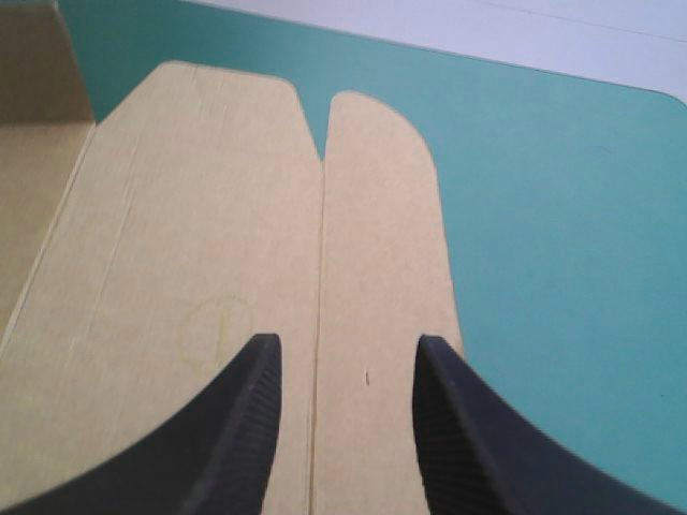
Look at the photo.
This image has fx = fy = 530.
Q: Compare the spot at [87, 382] with the spot at [465, 498]: which one is closer to the camera?
A: That's the spot at [465, 498].
Q: Compare the spot at [508, 438] with the spot at [602, 327]: which one is closer to the camera?
A: That's the spot at [508, 438].
Q: Give me the depth of the spot at [313, 271]. [metres]
A: It's roughly 0.393 m from the lens.
Q: Estimate the camera's range to the spot at [412, 258]. [metres]
A: It's roughly 0.408 m from the lens.
Q: what is distance of the spot at [595, 303] to the camera
[metres]
A: It's 0.402 m away.
Q: Based on this photo, what's the distance between the spot at [313, 271] and the spot at [412, 258], in metres?
A: The distance is about 0.077 m.
Q: Please estimate how far the spot at [465, 498] lies from the spot at [87, 382]. [metres]
A: About 0.305 m, straight-line.
Q: If I drew a straight line from the spot at [508, 438] to the spot at [595, 303], how long would it be, in metres?
A: ~0.364 m
